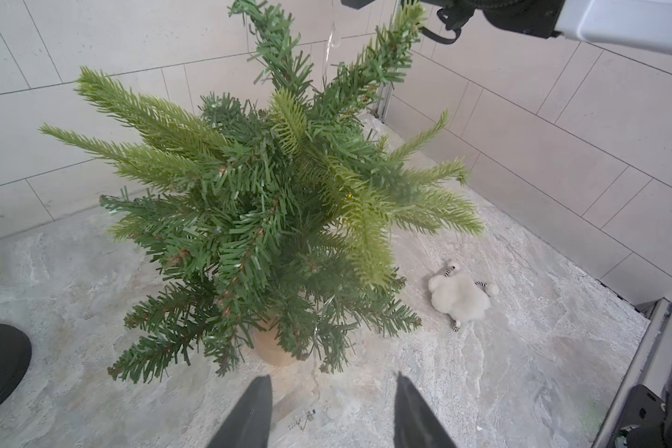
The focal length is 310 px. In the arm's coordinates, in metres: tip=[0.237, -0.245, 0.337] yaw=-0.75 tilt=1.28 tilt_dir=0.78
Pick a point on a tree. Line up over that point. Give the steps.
Tree: pixel (266, 217)
Spot straight below the gripper: below the picture
Offset right in the picture ≈ -0.038 m
Offset up in the picture ≈ 0.107 m
Picture right, in the arm's axes = (cos(yaw), sin(yaw)) = (cos(-0.75), sin(-0.75)) = (0.732, -0.682)
Picture up, in the arm's axes = (-sin(yaw), cos(yaw)) = (0.682, 0.732)
Move = offset right × picture right + offset up × picture up = -0.038 × (0.732, -0.682) + 0.107 × (0.682, 0.732) = (0.045, 0.104) m
Goal = tip + move = (0.237, -0.245) + (0.045, 0.104) = (0.282, -0.141) m
Length of the move = √(0.045² + 0.104²) = 0.113 m
Already lined up (within 0.02 m)? 0.113 ≥ 0.02, so no
